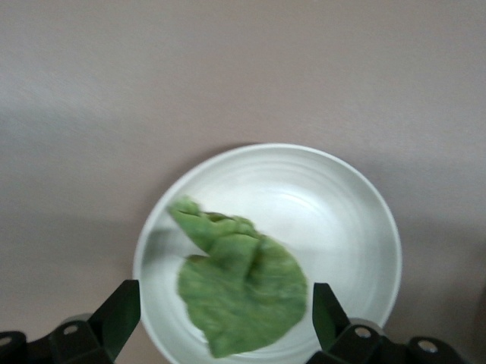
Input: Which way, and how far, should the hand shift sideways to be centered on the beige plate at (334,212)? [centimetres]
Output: 8.0 centimetres right.
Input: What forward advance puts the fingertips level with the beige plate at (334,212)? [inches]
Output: 2.7 inches.
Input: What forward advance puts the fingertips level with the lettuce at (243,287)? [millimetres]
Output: 59 millimetres.
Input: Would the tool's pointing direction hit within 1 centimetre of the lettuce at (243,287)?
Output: No.
